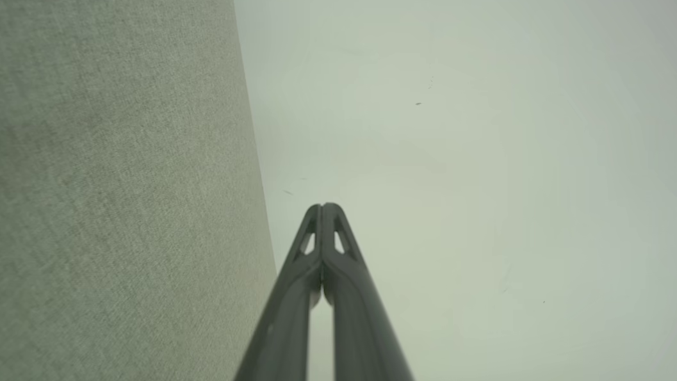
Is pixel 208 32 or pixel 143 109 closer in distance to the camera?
pixel 143 109

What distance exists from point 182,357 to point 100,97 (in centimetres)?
19.9

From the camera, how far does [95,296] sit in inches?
5.94

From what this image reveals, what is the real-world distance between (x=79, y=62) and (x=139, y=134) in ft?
0.175

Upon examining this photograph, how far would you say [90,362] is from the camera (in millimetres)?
146

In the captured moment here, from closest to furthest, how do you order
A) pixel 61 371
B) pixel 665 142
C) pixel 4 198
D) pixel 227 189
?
1. pixel 4 198
2. pixel 61 371
3. pixel 227 189
4. pixel 665 142

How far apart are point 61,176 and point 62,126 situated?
2.4cm

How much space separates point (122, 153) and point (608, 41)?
0.611 metres

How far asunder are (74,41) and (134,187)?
8.3cm

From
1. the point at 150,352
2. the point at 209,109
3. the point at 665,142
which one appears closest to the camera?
the point at 150,352

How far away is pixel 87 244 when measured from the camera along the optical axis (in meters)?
0.147

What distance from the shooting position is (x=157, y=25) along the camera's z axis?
214mm

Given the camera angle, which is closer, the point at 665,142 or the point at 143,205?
the point at 143,205

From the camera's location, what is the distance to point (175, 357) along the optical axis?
0.221 m

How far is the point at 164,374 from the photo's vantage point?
20.7cm

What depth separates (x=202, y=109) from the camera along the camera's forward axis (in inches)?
11.24

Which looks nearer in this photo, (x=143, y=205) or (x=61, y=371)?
(x=61, y=371)

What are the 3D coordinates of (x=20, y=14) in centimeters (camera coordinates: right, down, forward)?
(-13.2, -7.4, 11.6)

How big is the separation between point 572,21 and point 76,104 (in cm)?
58.1

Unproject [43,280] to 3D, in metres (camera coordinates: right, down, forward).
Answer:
(-0.132, 0.040, 0.124)

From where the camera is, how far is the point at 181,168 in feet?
0.793

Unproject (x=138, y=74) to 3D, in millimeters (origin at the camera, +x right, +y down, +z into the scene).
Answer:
(-128, -74, 190)

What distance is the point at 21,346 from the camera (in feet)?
0.371
